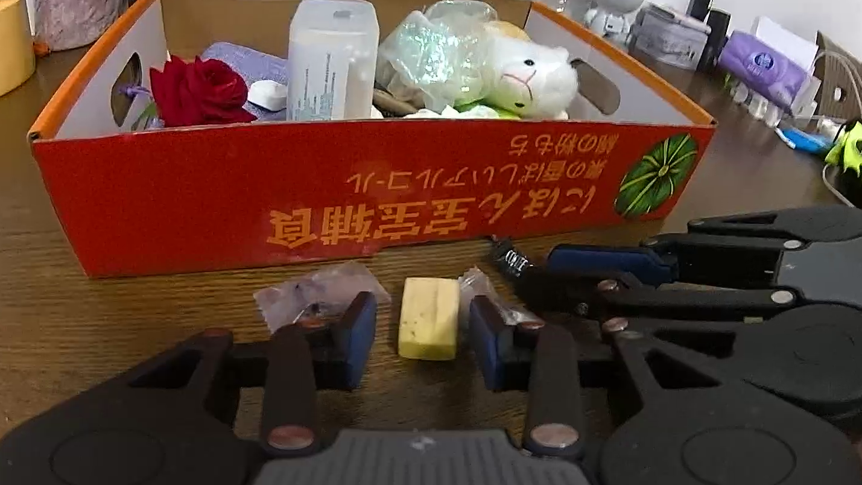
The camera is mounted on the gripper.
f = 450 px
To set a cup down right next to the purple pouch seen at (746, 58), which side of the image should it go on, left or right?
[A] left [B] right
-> [B] right
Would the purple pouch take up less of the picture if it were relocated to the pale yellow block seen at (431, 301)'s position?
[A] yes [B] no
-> [B] no
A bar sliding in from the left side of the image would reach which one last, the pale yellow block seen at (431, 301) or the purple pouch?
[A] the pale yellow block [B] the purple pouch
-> [B] the purple pouch
